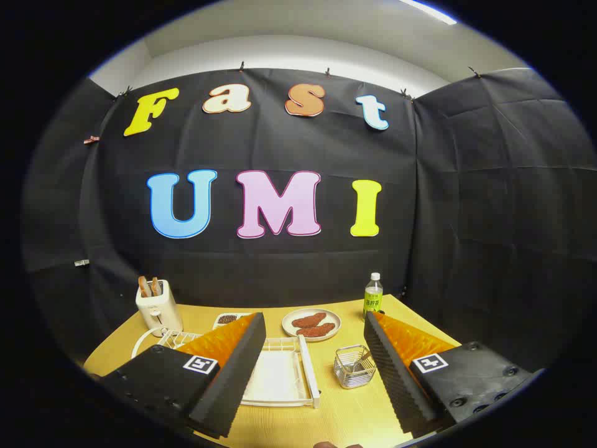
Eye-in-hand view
Do you think pixel 274,316 or pixel 422,193 is closer to the camera?
pixel 274,316
What depth would a depth sensor at the camera report for pixel 381,213? Round it. Write numbers in words.
thirty-seven inches
From this vantage point, how far off is pixel 370,110? Round it. Write numbers in words.
thirty-five inches
Give the depth of pixel 349,126 relative to the camera. Round it. Write numbers in words.
thirty-five inches
Find the distance between pixel 313,295 and the camera. Round it. Write numbers in words.
thirty-four inches
Measure pixel 274,316 to pixel 313,295, straight line. Round it. Write numbers in words.
nine inches
How far into the scene is pixel 363,96, counting from the camera? Round it. Write numbers in words.
thirty-five inches
